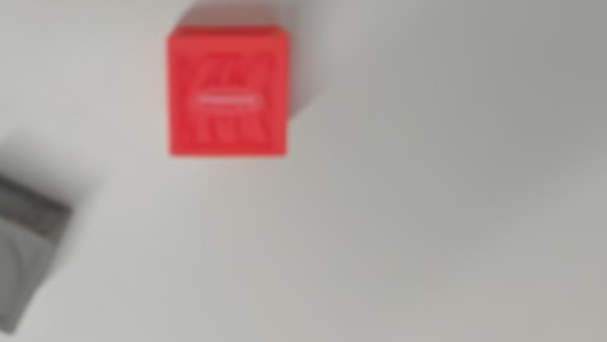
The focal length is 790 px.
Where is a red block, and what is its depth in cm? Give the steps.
Location: (227, 71)
Edge pixels: (229, 28), (229, 155)
Span in the image = 155 − 28 = 127 px
Physical span ≈ 5.6 cm
Depth = focal length × physical span / span in the image = 790 × 5.6 / 127 = 34.8 cm
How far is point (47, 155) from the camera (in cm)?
41.2
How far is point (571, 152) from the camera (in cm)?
40.7
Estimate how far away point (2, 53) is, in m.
0.397
